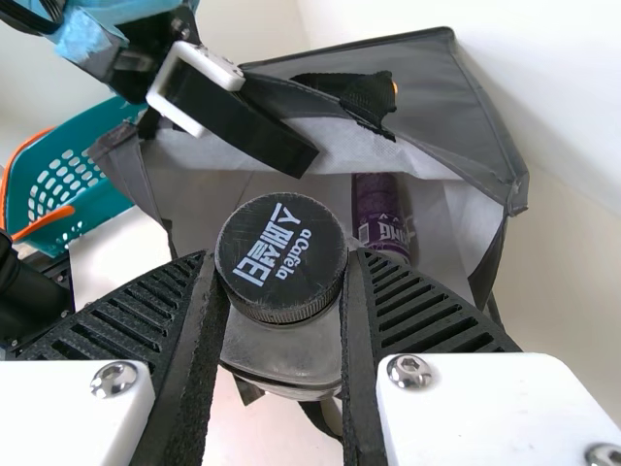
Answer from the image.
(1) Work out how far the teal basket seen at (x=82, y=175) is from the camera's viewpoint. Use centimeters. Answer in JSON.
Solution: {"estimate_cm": 74.5}
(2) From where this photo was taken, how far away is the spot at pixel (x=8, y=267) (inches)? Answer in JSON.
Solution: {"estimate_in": 18.0}
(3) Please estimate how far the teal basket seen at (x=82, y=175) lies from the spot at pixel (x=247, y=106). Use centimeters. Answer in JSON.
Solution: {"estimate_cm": 68.6}
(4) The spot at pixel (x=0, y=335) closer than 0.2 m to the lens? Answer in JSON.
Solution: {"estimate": false}
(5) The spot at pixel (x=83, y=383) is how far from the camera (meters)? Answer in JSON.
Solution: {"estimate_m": 0.061}
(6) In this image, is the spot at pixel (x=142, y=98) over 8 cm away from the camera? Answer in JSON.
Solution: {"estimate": true}
